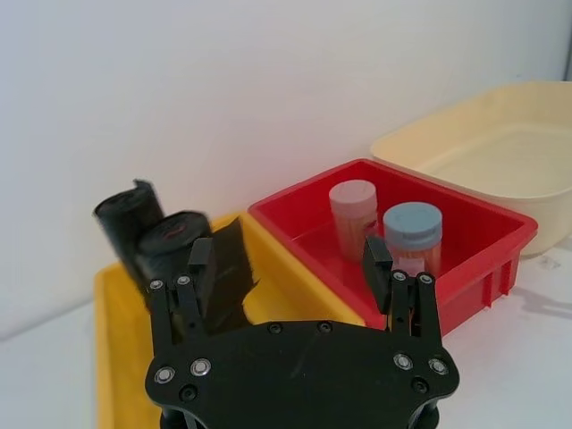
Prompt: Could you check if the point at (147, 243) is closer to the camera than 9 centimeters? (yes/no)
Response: No

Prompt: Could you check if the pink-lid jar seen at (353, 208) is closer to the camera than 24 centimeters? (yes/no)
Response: No

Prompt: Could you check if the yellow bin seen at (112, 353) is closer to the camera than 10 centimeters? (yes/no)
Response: No

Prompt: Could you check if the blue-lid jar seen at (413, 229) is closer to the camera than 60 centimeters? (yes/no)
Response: Yes

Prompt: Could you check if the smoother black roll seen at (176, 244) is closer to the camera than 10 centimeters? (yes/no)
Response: No

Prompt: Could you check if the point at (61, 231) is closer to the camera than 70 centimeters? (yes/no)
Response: Yes

